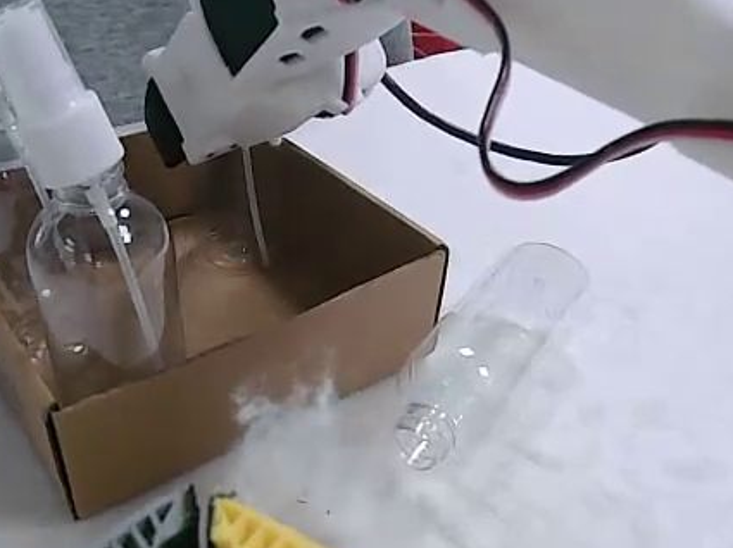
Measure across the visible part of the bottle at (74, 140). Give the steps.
True size: about 10.5 cm
Edges: (44, 7), (129, 381)
Size in pixels = sqrt((129 - 44)^2 + (381 - 7)^2) = 384 px
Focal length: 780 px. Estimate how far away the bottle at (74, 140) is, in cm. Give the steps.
Distance from the camera = focal length * true size / size in pixels = 780 * 10.5 / 384 = 21.3 cm
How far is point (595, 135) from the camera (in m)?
0.457
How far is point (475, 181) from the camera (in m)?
0.420
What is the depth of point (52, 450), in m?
0.229
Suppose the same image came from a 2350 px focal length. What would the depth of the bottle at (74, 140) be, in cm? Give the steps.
Distance from the camera = focal length * true size / size in pixels = 2350 * 10.5 / 384 = 64.3 cm
